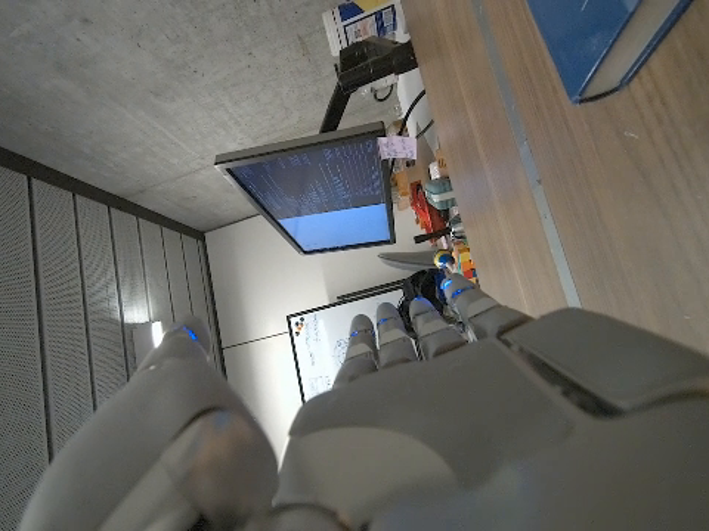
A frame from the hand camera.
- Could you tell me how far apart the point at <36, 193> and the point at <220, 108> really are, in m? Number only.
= 0.90
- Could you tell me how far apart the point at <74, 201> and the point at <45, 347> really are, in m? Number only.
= 0.68
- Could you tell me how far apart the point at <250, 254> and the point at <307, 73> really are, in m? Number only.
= 1.43
